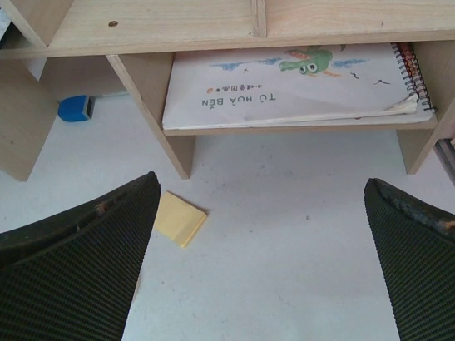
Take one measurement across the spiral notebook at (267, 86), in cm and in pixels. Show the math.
Physical size ≈ 29.5 cm
Endpoints: (168, 90), (421, 82)
Size in pixels = √((421 - 168)² + (90 - 82)²) = 253 px
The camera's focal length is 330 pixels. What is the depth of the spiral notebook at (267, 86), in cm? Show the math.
Distance = focal length · physical size / size in pixels = 330 · 29.5 / 253 = 38.5 cm
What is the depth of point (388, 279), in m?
0.12
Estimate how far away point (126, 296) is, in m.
0.11
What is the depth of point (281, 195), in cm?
45.9
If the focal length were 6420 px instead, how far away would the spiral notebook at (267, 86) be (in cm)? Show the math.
Distance = focal length · physical size / size in pixels = 6420 · 29.5 / 253 = 748.6 cm
